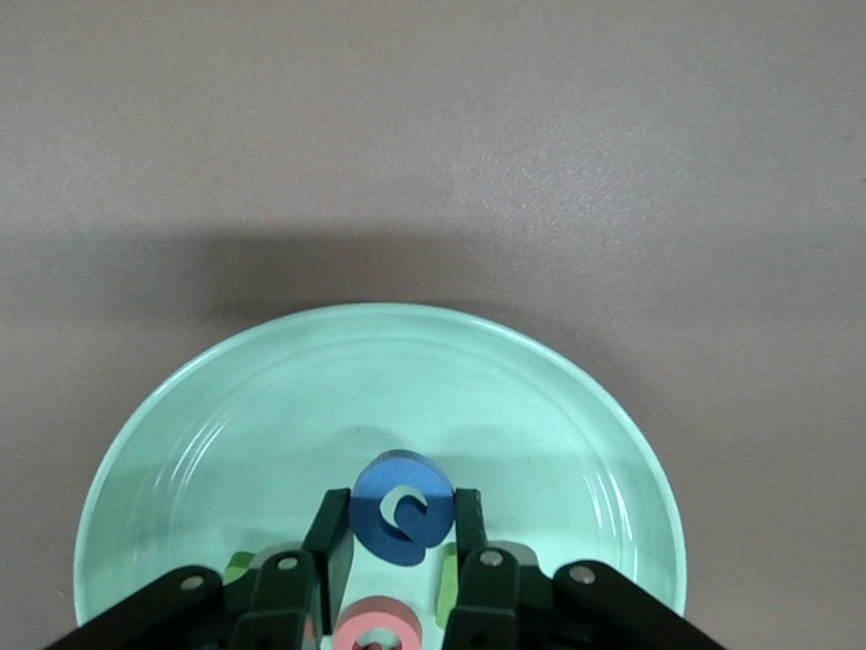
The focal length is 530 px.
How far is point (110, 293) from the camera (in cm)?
17.6
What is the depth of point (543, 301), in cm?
17.8
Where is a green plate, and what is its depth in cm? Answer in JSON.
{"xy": [221, 467], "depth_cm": 18.0}
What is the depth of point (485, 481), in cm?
18.4
